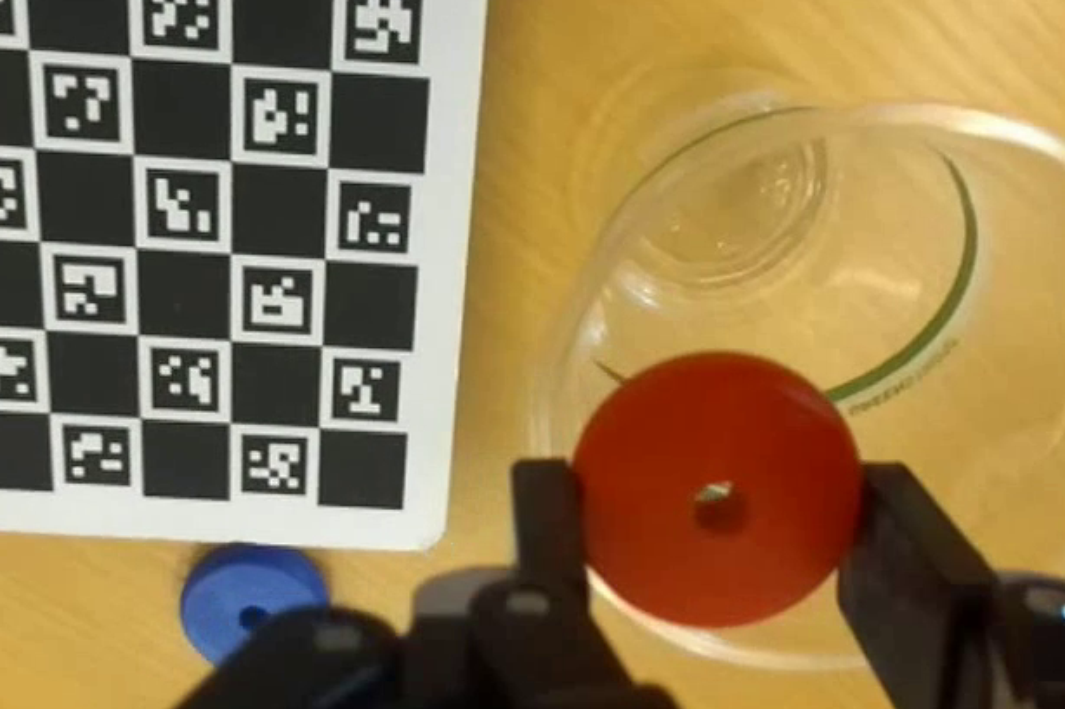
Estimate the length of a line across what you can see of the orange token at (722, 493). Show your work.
Physical size ~ 3.6 cm
Opposite edges: (699, 354), (744, 624)
Size in pixels = sqrt((744 - 699)**2 + (624 - 354)**2) = 274 px
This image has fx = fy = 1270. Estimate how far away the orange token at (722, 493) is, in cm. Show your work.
Distance from the camera = focal length * physical size / size in pixels = 1270 * 3.6 / 274 = 16.7 cm
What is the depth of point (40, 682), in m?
0.34
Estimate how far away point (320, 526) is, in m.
0.30
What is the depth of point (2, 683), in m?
0.34
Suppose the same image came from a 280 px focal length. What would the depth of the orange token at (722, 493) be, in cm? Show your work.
Distance from the camera = focal length * physical size / size in pixels = 280 * 3.6 / 274 = 3.7 cm
